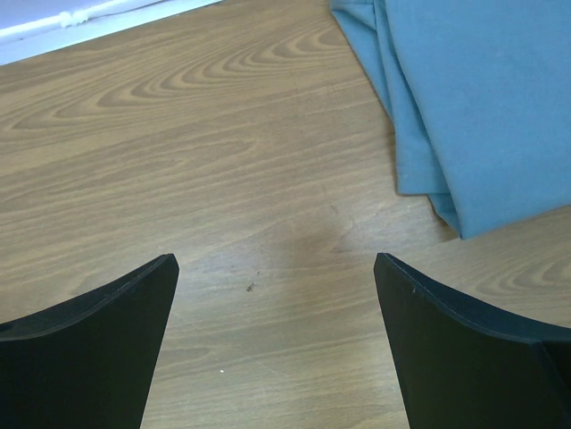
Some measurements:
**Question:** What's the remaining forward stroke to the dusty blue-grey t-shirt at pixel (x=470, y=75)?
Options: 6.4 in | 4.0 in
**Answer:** 6.4 in

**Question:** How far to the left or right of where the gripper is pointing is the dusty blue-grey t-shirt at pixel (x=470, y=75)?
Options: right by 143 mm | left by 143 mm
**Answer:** right by 143 mm

